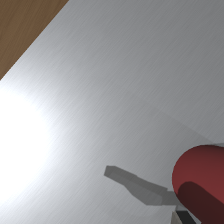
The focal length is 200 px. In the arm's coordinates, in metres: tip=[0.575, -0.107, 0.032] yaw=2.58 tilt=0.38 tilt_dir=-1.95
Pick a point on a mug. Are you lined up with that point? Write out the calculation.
Mug: at (223, 192)
Spot straight below the gripper: (91, 176)
Error right in the picture ≈ 0.080 m
Error up in the picture ≈ 0.009 m, after correcting for the viewing angle (in raw pixels, the point is below the landing spot)
Picture right, in the arm's axes = (cos(yaw), sin(yaw)) = (cos(2.58), sin(2.58)) = (-0.846, 0.533)
Picture up, in the arm's axes = (-sin(yaw), cos(yaw)) = (-0.533, -0.846)
Move = error right * picture right + error up * picture up = 0.080 * (-0.846, 0.533) + 0.009 * (-0.533, -0.846) = (-0.072, 0.035) m
Goal = tip + move = (0.575, -0.107) + (-0.072, 0.035) = (0.503, -0.072) m
Distance to move = sqrt((-0.072)^2 + 0.035^2) = 0.080 m
Lined up (within 0.02 m)? 0.080 >= 0.02, so no
